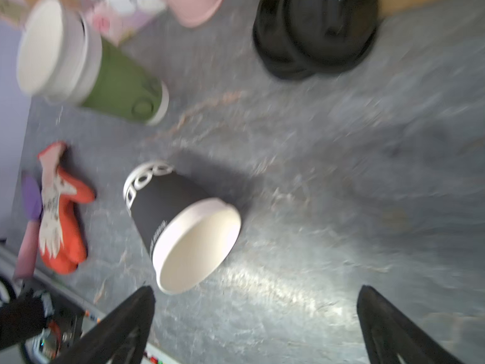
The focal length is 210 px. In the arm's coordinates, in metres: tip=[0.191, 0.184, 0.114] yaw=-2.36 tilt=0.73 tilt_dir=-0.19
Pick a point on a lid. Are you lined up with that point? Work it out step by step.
Lid: pixel (330, 25)
Spot straight below the gripper: (309, 252)
Gap right in the picture ≈ 0.030 m
Gap up in the picture ≈ 0.175 m
Picture right, in the arm's axes = (cos(yaw), sin(yaw)) = (cos(-2.36), sin(-2.36)) = (-0.710, -0.704)
Picture up, in the arm's axes = (-sin(yaw), cos(yaw)) = (0.704, -0.710)
Move = gap right · picture right + gap up · picture up = 0.030 · (-0.710, -0.704) + 0.175 · (0.704, -0.710) = (0.102, -0.145) m
Target = tip + move = (0.191, 0.184) + (0.102, -0.145) = (0.293, 0.039) m
Distance to move = √(0.102² + (-0.145)²) = 0.177 m
Lined up (within 0.02 m)? 0.177 ≥ 0.02, so no
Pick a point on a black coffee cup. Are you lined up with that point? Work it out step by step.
Black coffee cup: pixel (188, 225)
Spot straight below the gripper: (309, 252)
Gap right in the picture ≈ -0.072 m
Gap up in the picture ≈ 0.025 m
Picture right, in the arm's axes = (cos(yaw), sin(yaw)) = (cos(-2.36), sin(-2.36)) = (-0.710, -0.704)
Picture up, in the arm's axes = (-sin(yaw), cos(yaw)) = (0.704, -0.710)
Move = gap right · picture right + gap up · picture up = -0.072 · (-0.710, -0.704) + 0.025 · (0.704, -0.710) = (0.069, 0.033) m
Target = tip + move = (0.191, 0.184) + (0.069, 0.033) = (0.260, 0.217) m
Distance to move = √(0.069² + 0.033²) = 0.076 m
Lined up (within 0.02 m)? 0.076 ≥ 0.02, so no
